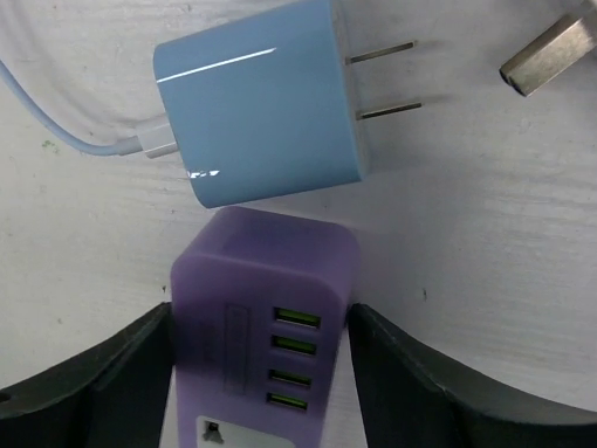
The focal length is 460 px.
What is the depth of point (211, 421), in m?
0.15
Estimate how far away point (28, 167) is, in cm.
16.0
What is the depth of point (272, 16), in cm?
9.5
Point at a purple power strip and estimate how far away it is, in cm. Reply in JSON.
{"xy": [255, 263], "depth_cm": 11.7}
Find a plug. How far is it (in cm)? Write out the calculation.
Location: (259, 89)
Edges: (270, 11), (321, 187)
Size in the image = √((321 - 270)² + (187 - 11)²) = 183 px
Actual size ≈ 3.9 cm
Distance = focal length · actual size / size in the image = 460 · 3.9 / 183 = 9.8 cm
